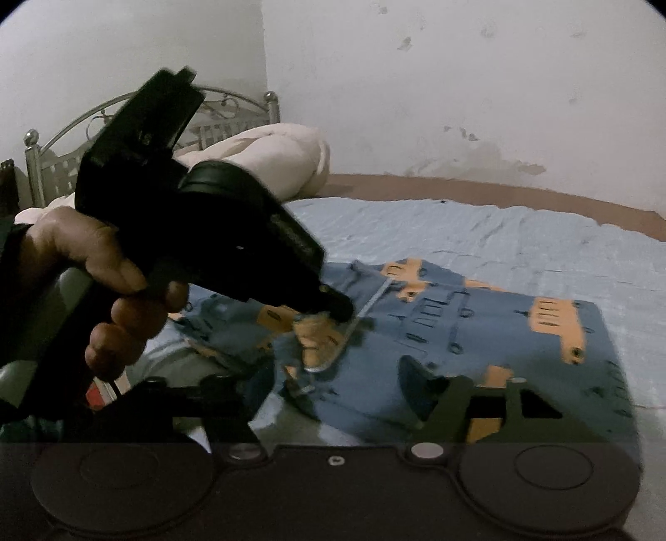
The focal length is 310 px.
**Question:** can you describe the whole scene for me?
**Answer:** a hand on the left holds a black gripper-like tool over a blue garment with orange patches, which is spread on a bed with a pale cover. behind it there's a metal headboard, a cream blanket and a white wall with peeling paint. black gripper parts run along the bottom of the view.

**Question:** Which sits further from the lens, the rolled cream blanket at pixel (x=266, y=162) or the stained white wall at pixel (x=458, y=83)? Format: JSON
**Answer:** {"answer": "stained white wall"}

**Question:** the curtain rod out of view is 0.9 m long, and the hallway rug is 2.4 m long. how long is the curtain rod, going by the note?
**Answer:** the curtain rod is 0.9 m long.

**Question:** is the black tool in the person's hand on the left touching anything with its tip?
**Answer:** yes, its tip looks to be at a bunched-up bit of the printed fabric.

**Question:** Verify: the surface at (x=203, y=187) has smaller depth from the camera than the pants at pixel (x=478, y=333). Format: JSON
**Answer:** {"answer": true}

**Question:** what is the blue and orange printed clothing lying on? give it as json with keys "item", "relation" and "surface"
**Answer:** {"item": "blue and orange printed clothing", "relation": "on", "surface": "bed"}

